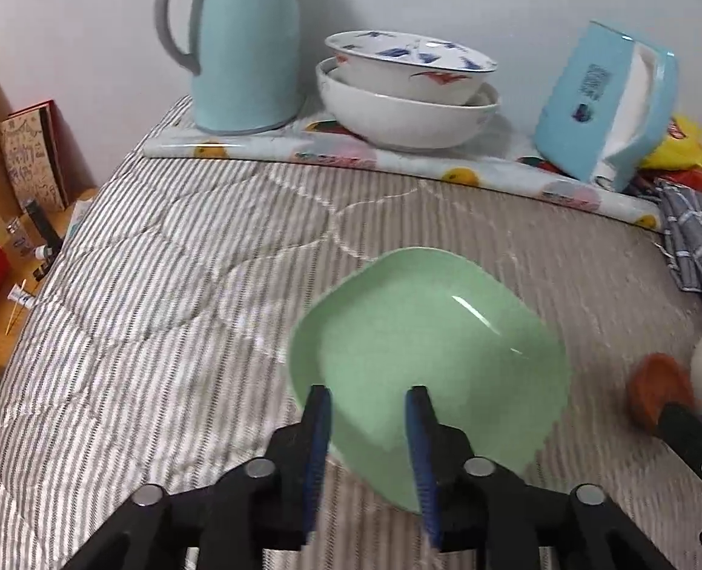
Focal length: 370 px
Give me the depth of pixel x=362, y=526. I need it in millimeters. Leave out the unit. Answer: 167
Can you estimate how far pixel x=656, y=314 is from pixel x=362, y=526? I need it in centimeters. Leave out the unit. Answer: 32.4
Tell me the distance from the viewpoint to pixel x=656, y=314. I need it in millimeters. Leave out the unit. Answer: 270
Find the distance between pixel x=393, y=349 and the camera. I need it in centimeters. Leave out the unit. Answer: 21.9
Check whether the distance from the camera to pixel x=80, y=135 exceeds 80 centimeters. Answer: no
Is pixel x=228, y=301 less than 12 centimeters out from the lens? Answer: no
